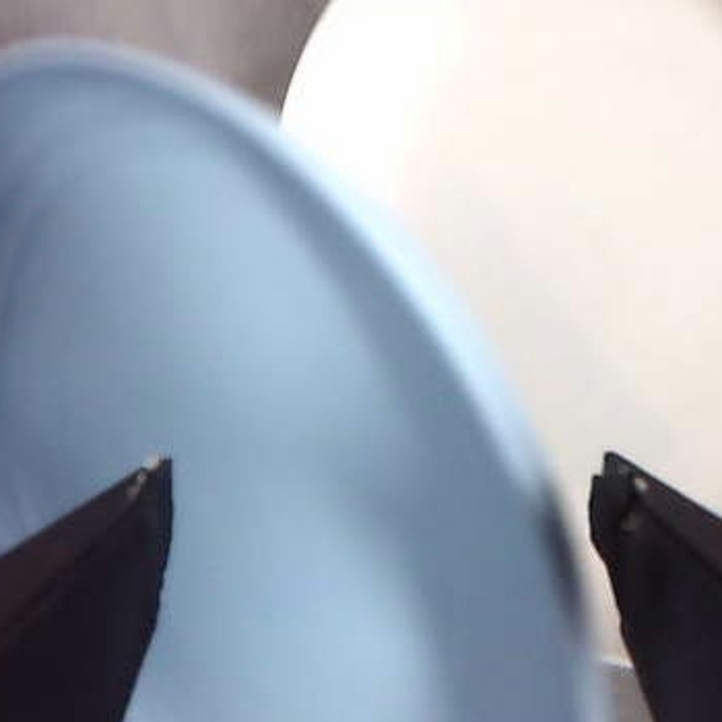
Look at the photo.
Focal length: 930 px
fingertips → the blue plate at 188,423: 86 millimeters
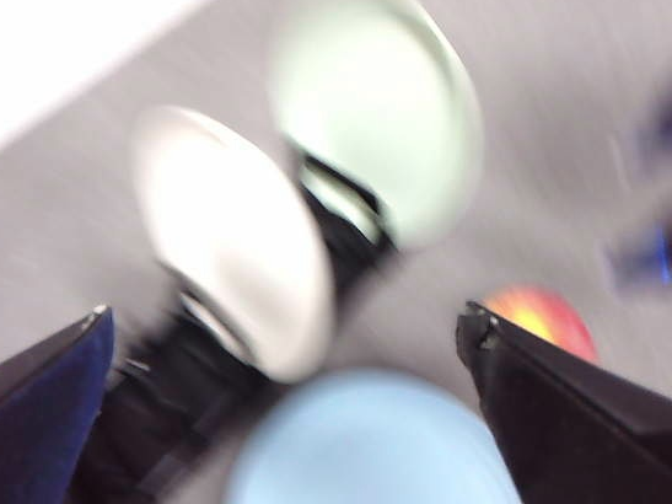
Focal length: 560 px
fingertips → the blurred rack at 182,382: 32 millimeters
